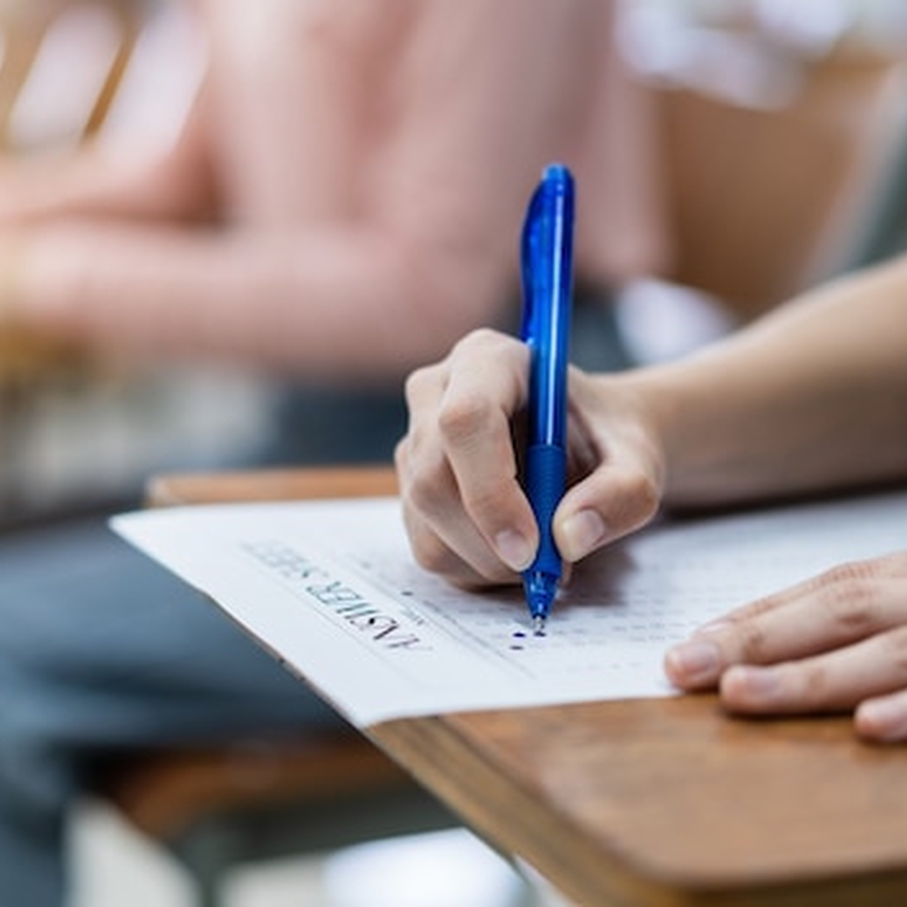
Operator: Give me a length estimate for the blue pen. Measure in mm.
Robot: A ruler laid along the blue pen would read about 139 millimetres.
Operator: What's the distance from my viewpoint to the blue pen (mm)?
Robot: Looking through the camera, the blue pen is about 857 millimetres away.
